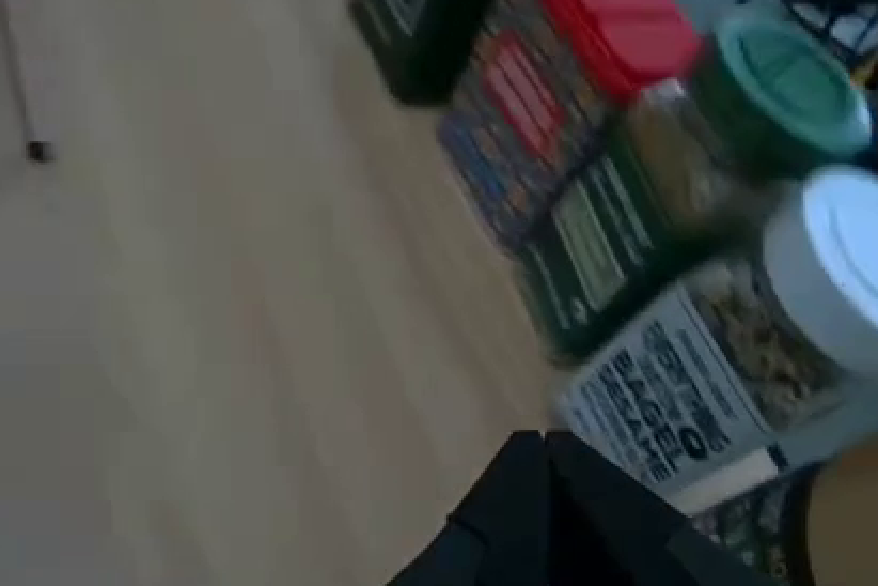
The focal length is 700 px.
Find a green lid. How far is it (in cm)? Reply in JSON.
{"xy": [795, 82], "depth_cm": 16.1}
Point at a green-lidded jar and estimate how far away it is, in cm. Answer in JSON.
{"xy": [723, 135], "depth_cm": 16.1}
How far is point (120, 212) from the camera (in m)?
0.201
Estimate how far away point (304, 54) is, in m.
0.259
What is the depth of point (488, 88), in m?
0.229
